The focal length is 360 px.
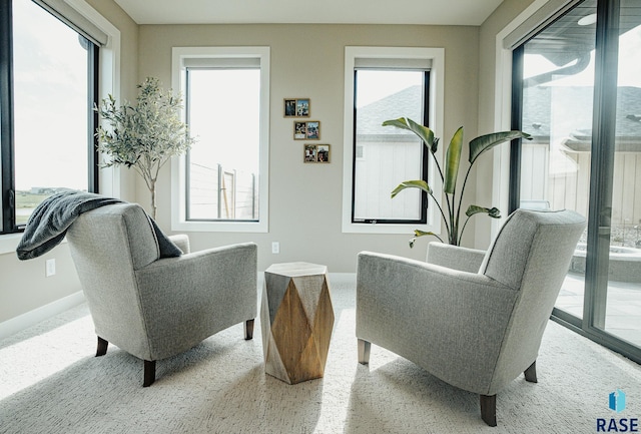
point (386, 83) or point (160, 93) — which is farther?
point (386, 83)

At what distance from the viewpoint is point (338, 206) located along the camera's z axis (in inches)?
144

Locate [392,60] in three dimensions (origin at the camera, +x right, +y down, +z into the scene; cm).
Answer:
(72, -157, 363)

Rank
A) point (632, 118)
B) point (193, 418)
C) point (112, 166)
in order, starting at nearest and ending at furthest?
point (193, 418), point (632, 118), point (112, 166)

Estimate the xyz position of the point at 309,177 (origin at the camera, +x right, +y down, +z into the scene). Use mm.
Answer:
(-106, -395, 3637)

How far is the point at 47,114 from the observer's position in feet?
8.62

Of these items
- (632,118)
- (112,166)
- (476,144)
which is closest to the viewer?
(632,118)

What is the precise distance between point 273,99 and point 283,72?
28 cm

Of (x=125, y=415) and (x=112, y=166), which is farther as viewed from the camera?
(x=112, y=166)

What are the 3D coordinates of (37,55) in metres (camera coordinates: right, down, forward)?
(-1.99, -1.13, 2.53)

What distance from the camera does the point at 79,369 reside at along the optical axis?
5.93 feet

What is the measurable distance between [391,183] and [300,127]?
1102mm

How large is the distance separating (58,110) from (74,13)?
29.4 inches

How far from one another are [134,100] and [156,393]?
2.99 m

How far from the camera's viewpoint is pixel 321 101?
3.59m

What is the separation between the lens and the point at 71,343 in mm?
2129

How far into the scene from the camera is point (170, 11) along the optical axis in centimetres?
335

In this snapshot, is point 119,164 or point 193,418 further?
point 119,164

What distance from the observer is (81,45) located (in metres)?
3.01

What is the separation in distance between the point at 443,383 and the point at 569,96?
215 centimetres

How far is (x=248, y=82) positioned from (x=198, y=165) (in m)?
1.02

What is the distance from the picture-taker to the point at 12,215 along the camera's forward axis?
2.33 meters

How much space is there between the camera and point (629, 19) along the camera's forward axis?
6.73 feet
